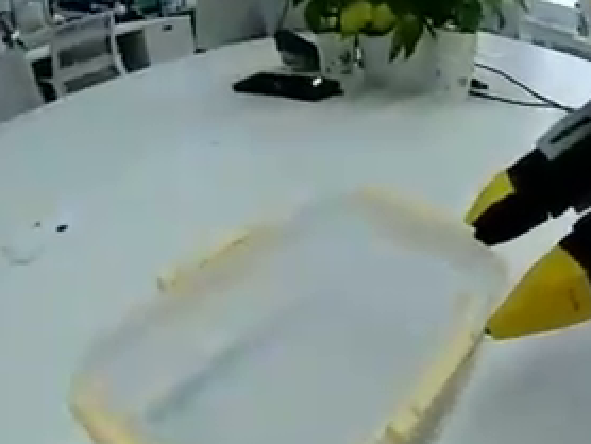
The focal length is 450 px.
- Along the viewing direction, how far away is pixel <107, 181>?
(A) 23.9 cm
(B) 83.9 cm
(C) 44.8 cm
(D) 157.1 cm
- C
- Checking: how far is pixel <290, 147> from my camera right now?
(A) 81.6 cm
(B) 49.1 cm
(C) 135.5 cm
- B
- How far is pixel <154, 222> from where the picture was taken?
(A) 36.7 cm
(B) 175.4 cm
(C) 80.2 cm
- A
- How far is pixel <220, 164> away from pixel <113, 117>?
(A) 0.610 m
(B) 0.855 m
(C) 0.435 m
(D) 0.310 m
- D
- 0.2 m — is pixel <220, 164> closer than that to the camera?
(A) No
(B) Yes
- A
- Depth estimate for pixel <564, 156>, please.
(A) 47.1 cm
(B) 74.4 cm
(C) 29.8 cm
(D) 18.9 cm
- D
